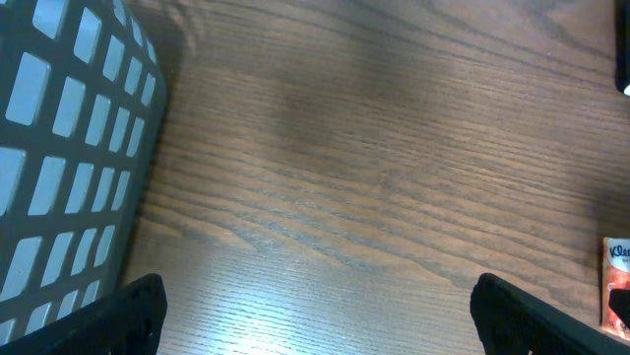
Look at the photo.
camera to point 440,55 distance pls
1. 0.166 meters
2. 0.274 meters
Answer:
2.
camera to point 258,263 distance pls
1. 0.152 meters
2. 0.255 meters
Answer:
2.
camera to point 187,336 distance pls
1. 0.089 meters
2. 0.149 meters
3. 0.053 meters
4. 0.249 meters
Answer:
4.
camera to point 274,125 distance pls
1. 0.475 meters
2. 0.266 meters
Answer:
2.
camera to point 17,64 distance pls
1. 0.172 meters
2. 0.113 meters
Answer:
2.
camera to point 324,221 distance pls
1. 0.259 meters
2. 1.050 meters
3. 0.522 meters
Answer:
1.
